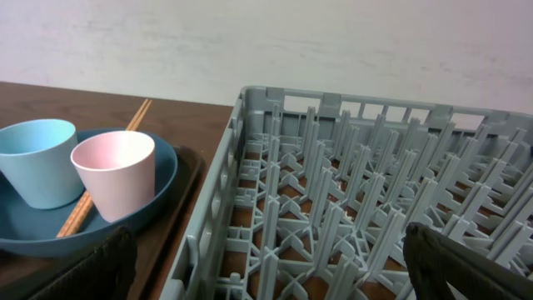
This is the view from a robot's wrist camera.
**Question:** Where does the light blue cup lie, in cm, relative to the point between the gripper's closed fingertips? Use camera axes x forward, y right, z up.
**Answer:** (20.9, -25.6, 4.3)

